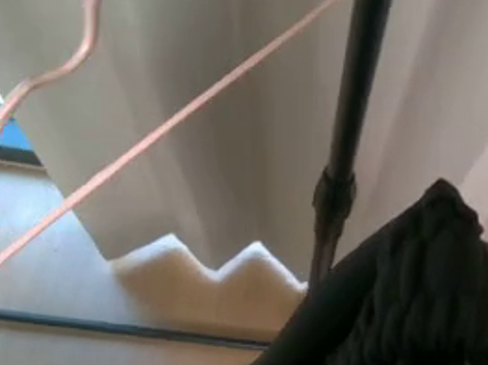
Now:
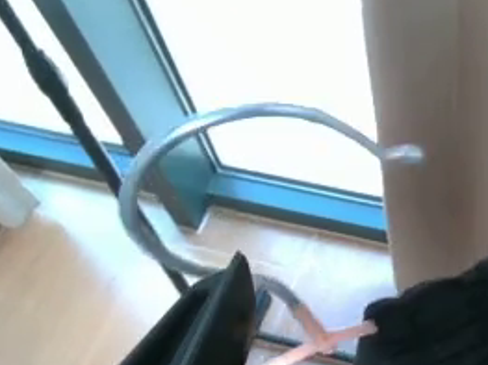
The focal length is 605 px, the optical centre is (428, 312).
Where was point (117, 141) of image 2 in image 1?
out of view
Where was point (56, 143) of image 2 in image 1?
out of view
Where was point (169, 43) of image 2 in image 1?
out of view
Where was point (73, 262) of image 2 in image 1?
out of view
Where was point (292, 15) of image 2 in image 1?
out of view
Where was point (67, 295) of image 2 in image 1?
out of view
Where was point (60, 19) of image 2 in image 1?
out of view
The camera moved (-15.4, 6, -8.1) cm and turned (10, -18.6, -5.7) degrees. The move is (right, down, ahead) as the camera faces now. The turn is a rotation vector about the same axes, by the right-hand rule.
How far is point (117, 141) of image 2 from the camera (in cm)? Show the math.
In image 1: out of view, so can't triangulate
Depth by eye ≈ 159.6 cm
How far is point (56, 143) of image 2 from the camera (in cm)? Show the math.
In image 1: out of view, so can't triangulate
Depth by eye ≈ 164.9 cm
